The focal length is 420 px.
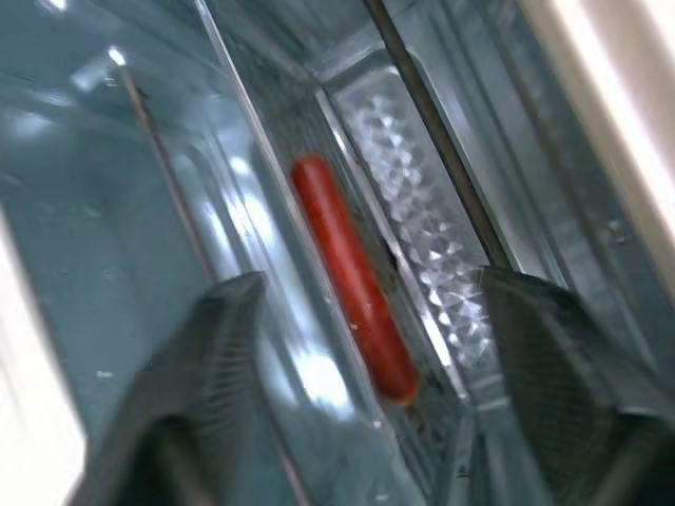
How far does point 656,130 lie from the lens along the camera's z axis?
0.085 m

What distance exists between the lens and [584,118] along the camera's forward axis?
91 millimetres

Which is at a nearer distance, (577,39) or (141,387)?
(141,387)

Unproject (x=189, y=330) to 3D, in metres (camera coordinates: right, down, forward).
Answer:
(-0.025, 0.014, 0.073)

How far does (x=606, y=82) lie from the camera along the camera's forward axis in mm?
87

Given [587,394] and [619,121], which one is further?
[619,121]

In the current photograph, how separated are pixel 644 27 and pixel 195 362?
0.356ft

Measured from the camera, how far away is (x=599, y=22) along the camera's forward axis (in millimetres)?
87

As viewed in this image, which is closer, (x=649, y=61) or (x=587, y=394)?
(x=587, y=394)

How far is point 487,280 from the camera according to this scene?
0.326ft

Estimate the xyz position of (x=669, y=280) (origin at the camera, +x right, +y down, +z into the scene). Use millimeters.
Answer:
(60, 5, 73)

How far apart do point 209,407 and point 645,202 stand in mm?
90

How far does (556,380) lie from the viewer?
6.6cm

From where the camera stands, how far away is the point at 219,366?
6.7 centimetres

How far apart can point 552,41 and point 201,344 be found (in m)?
0.097

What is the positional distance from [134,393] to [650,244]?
0.313 ft

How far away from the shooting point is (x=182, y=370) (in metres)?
0.064
